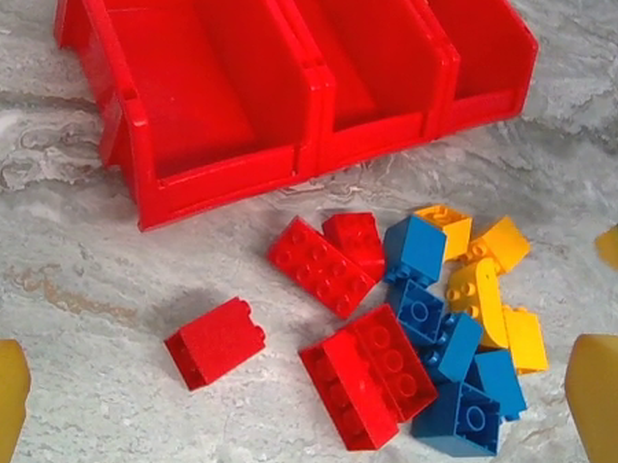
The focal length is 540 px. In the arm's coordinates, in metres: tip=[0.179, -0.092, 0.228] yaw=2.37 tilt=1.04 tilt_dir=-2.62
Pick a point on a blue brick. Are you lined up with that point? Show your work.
Blue brick: at (419, 309)
Where the gripper would land if lowered straight down: (108, 437)
Error right in the image ≈ 0.184 m
Error up in the image ≈ 0.080 m
Image right, in the arm's axes = (cos(yaw), sin(yaw)) = (cos(2.37), sin(2.37)) = (-0.717, 0.697)
Image up, in the arm's axes = (-sin(yaw), cos(yaw)) = (-0.697, -0.717)
Move = error right * image right + error up * image up = 0.184 * (-0.717, 0.697) + 0.080 * (-0.697, -0.717) = (-0.188, 0.071) m
Target = tip + move = (0.179, -0.092) + (-0.188, 0.071) = (-0.009, -0.021) m
Distance to move = sqrt((-0.188)^2 + 0.071^2) = 0.201 m
Lined up (within 0.02 m)? 0.201 >= 0.02, so no
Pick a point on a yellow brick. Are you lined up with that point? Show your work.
Yellow brick: at (455, 223)
Where the gripper would land if lowered straight down: (108, 437)
Error right in the image ≈ 0.221 m
Error up in the image ≈ 0.146 m
Image right, in the arm's axes = (cos(yaw), sin(yaw)) = (cos(2.37), sin(2.37)) = (-0.717, 0.697)
Image up, in the arm's axes = (-sin(yaw), cos(yaw)) = (-0.697, -0.717)
Move = error right * image right + error up * image up = 0.221 * (-0.717, 0.697) + 0.146 * (-0.697, -0.717) = (-0.260, 0.049) m
Target = tip + move = (0.179, -0.092) + (-0.260, 0.049) = (-0.081, -0.043) m
Distance to move = sqrt((-0.260)^2 + 0.049^2) = 0.265 m
Lined up (within 0.02 m)? 0.265 >= 0.02, so no
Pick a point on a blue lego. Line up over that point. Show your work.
Blue lego: at (462, 425)
Where the gripper would land if lowered straight down: (108, 437)
Error right in the image ≈ 0.193 m
Error up in the image ≈ 0.009 m
Image right, in the arm's axes = (cos(yaw), sin(yaw)) = (cos(2.37), sin(2.37)) = (-0.717, 0.697)
Image up, in the arm's axes = (-sin(yaw), cos(yaw)) = (-0.697, -0.717)
Move = error right * image right + error up * image up = 0.193 * (-0.717, 0.697) + 0.009 * (-0.697, -0.717) = (-0.145, 0.128) m
Target = tip + move = (0.179, -0.092) + (-0.145, 0.128) = (0.034, 0.036) m
Distance to move = sqrt((-0.145)^2 + 0.128^2) = 0.193 m
Lined up to begin with (within 0.02 m)? 0.193 >= 0.02, so no
